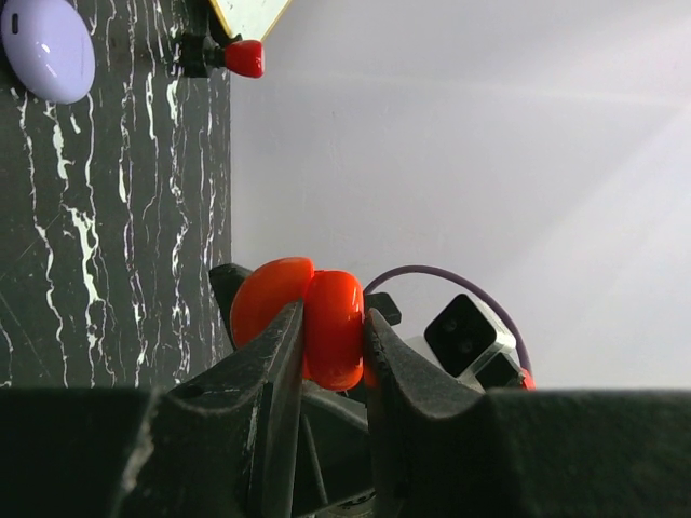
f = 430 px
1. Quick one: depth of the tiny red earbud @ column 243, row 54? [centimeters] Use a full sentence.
From the viewpoint of this photo, the tiny red earbud @ column 243, row 54 is 41.3 centimeters away.
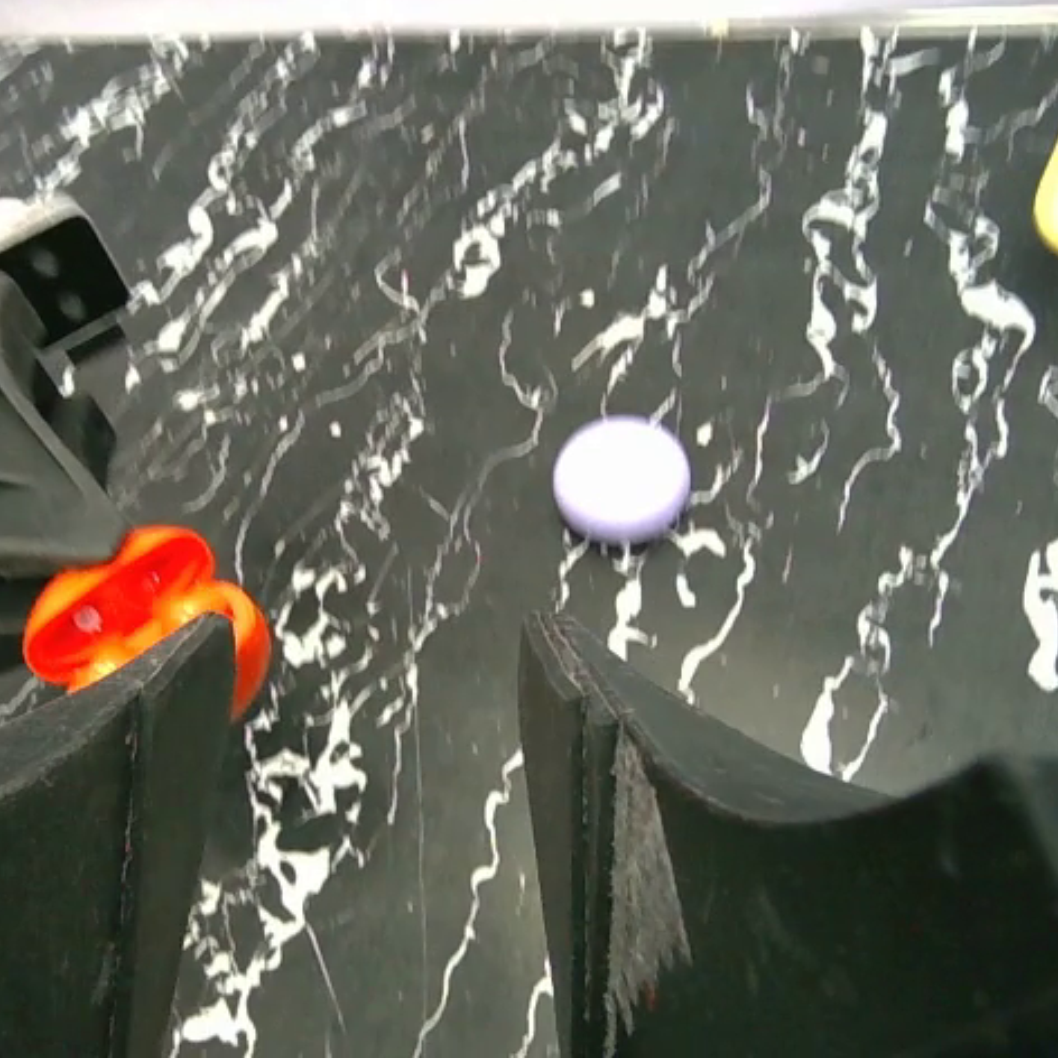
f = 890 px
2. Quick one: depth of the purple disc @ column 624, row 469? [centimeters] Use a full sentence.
From the viewpoint of this photo, the purple disc @ column 624, row 469 is 31.7 centimeters away.
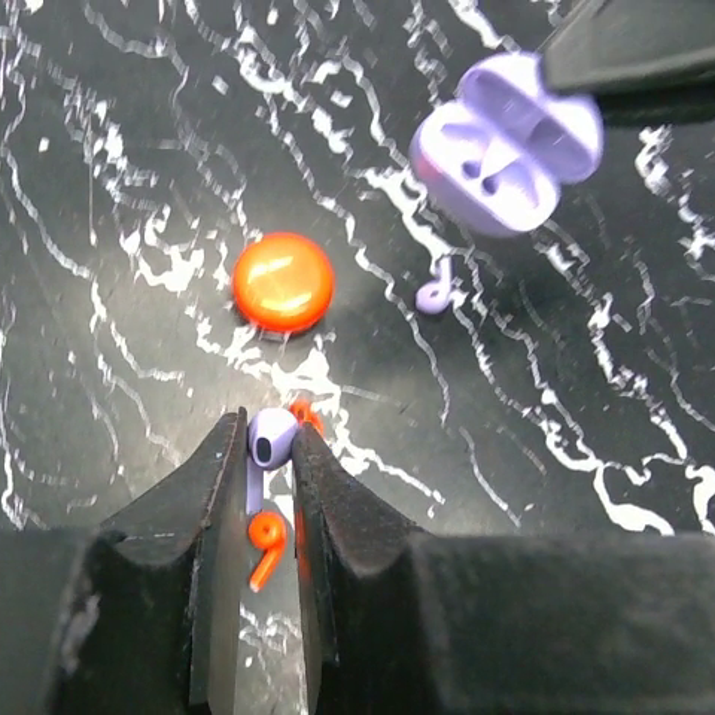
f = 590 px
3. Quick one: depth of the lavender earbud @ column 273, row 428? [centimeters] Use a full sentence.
From the viewpoint of this photo, the lavender earbud @ column 273, row 428 is 14.1 centimeters away.
